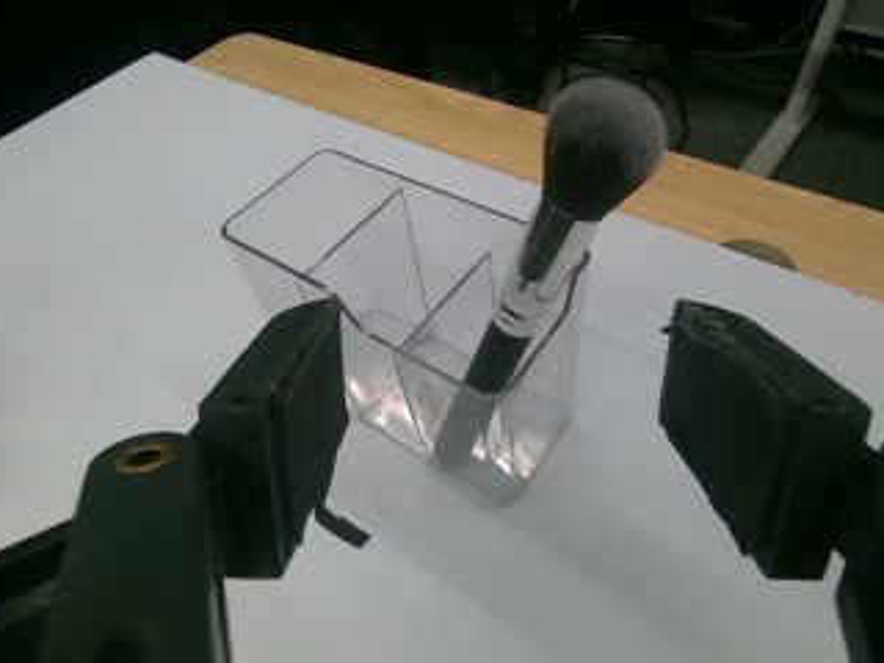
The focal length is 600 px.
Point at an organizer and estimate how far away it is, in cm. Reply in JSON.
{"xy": [354, 236], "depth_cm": 22.7}
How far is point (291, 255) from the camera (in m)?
0.257
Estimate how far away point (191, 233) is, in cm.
38.7
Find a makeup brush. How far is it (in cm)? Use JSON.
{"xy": [606, 131], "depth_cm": 15.9}
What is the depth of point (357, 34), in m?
1.451
